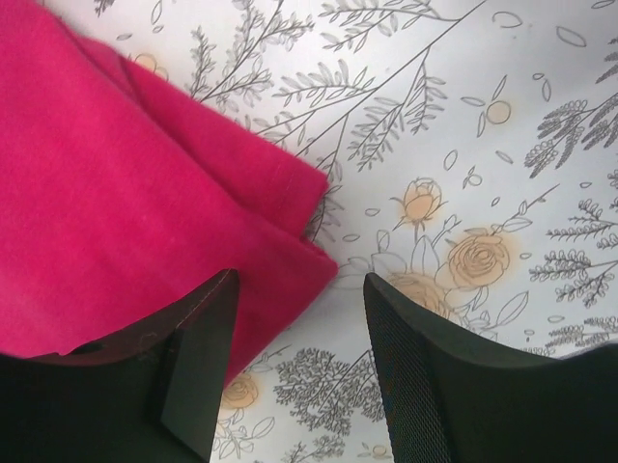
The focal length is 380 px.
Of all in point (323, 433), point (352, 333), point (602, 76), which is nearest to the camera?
point (602, 76)

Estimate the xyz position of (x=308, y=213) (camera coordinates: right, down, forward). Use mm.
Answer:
(3, -9, 162)

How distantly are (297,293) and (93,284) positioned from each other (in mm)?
90

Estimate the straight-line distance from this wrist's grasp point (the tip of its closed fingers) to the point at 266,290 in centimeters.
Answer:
1.9

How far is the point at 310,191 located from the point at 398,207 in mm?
41

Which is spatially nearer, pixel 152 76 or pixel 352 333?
pixel 152 76

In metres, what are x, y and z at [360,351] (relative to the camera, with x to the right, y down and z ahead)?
(0.031, 0.060, 0.195)

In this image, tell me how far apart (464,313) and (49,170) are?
0.20 meters

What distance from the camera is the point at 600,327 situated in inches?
6.93

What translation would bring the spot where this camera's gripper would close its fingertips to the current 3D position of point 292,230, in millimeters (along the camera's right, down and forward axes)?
(-3, -20, 12)

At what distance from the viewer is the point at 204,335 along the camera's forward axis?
101 mm

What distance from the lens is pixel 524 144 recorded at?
0.15m

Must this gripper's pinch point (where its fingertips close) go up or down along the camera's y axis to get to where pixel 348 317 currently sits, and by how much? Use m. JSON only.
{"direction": "down", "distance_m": 0.024}

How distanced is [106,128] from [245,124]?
2.18 inches

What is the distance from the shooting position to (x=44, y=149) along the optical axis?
0.501ft

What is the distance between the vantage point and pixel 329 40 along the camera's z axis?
15.1cm

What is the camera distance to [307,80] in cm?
15.7

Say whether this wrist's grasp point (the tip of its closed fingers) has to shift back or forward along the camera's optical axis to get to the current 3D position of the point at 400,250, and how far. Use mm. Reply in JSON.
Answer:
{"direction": "forward", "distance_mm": 26}

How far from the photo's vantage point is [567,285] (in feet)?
0.56

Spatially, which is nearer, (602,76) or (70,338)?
(602,76)

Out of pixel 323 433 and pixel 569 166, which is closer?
pixel 569 166

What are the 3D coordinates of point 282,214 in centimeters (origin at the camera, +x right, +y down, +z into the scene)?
(-0.8, -0.9, 16.0)

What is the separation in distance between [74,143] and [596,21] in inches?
8.06

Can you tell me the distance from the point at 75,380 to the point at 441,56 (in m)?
0.16

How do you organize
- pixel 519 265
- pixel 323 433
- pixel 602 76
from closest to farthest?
pixel 602 76 → pixel 519 265 → pixel 323 433

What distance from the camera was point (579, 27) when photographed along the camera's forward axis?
14.0 cm

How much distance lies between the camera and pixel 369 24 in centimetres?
14.7
